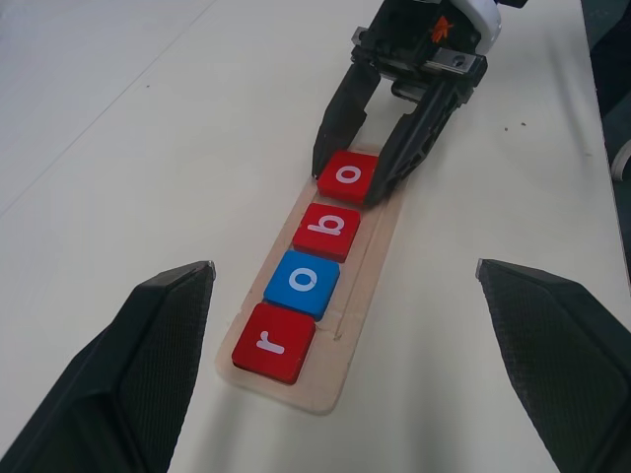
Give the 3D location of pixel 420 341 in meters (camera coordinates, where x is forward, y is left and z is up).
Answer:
(0.174, -0.047, -0.047)

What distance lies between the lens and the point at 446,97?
7.87 inches

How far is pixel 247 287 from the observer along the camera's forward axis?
20.3 cm

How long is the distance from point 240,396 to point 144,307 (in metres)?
0.112

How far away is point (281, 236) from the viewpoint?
21.8 centimetres

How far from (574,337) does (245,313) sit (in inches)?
5.82

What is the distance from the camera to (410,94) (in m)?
0.228

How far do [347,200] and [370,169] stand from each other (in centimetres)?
2.3

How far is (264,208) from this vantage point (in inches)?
9.27

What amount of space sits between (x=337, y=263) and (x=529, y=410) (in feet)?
0.395

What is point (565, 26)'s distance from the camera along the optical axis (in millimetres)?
316

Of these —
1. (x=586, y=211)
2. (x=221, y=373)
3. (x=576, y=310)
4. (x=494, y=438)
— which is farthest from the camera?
(x=586, y=211)

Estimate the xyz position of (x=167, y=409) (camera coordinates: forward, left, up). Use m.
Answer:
(0.073, 0.028, -0.033)

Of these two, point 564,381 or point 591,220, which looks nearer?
point 564,381

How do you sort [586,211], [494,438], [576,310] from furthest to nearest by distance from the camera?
[586,211] → [494,438] → [576,310]

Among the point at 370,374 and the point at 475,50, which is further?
the point at 475,50

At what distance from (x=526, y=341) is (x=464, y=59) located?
0.159 metres

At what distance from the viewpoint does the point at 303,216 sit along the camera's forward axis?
8.80 inches

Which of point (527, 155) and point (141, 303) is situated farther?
point (527, 155)

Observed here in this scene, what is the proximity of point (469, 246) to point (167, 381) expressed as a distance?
16.8 centimetres

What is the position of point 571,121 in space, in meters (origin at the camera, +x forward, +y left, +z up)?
(0.249, -0.166, 0.075)

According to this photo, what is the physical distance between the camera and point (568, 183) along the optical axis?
219mm

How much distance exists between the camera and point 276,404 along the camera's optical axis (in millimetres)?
165
